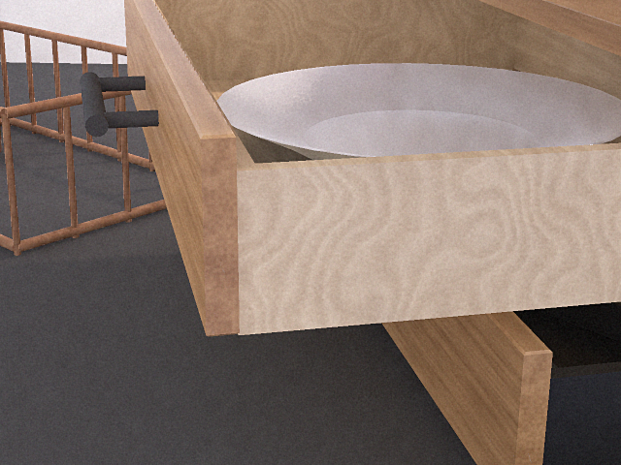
**Question:** From where this photo was taken, how far away is the plate at pixel x=418, y=110? A rough figure will do.
**Answer:** 69 cm.

**Question:** Tell me how far into the scene pixel x=112, y=373 sits, measured from the camera. A rough figure will do.
**Answer:** 60 cm.

**Question:** Tell me the distance from the viewpoint to pixel x=177, y=167. A rough figure will do.
**Answer:** 46 cm.

**Question:** Work out how far pixel x=425, y=273 is from the plate at pixel x=418, y=110. A rough figure will do.
**Answer:** 30 cm.

